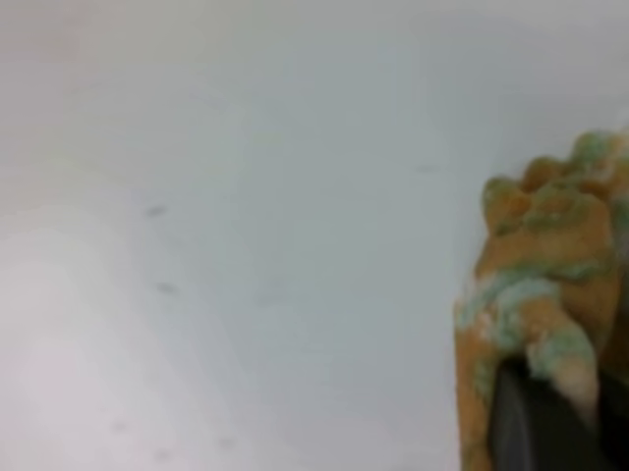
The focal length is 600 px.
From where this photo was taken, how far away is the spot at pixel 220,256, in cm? approx. 16.4 centimeters
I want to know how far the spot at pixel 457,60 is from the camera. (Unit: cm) approx. 14.7 centimeters
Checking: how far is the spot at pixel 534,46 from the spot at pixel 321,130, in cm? approx. 5.4 centimeters
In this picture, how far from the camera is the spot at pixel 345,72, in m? approx. 0.155 meters
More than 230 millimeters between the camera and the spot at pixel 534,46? no
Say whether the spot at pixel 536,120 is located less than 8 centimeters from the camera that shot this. no
